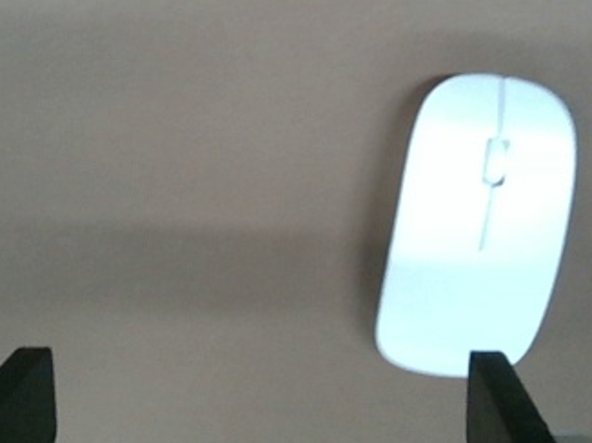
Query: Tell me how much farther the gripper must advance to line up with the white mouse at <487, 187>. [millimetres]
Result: It's 66 millimetres.
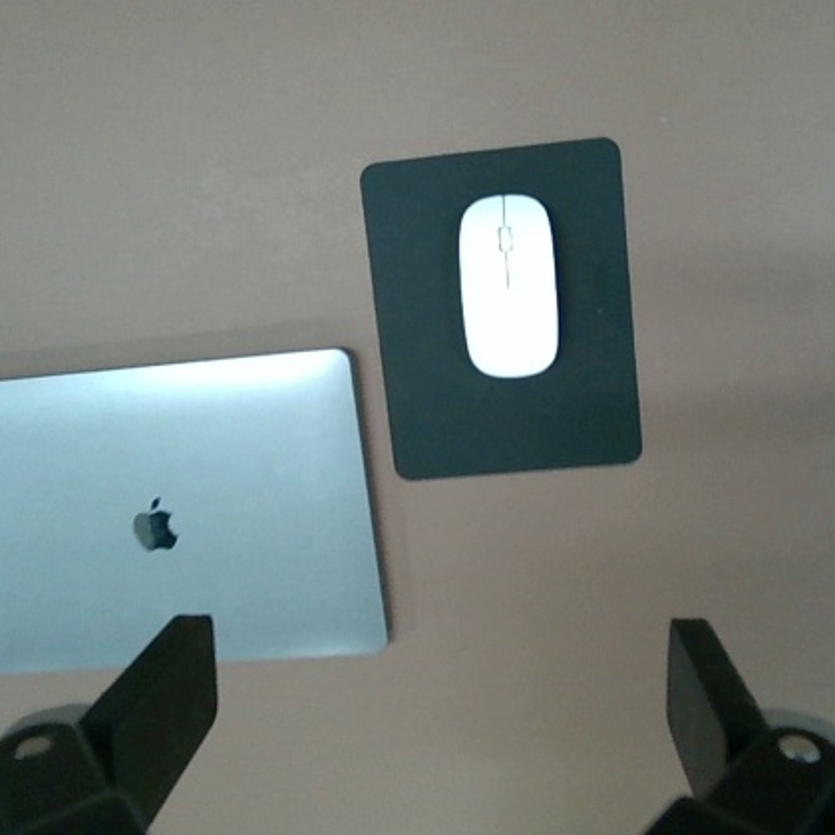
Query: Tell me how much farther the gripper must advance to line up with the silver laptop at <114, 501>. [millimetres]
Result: It's 357 millimetres.
